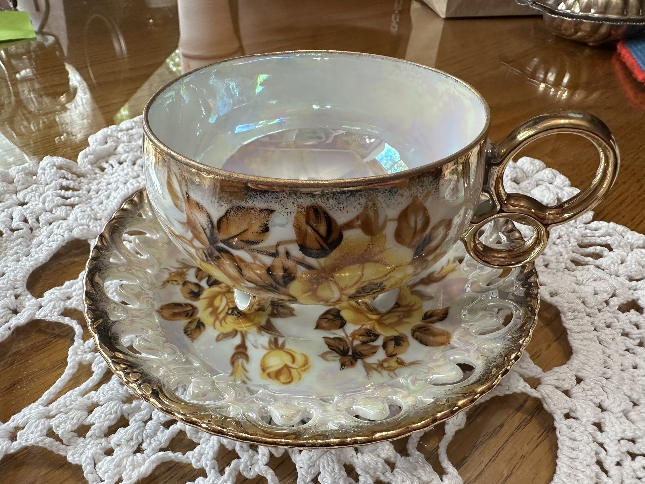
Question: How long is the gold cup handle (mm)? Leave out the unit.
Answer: 52

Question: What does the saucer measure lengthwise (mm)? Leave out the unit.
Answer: 118

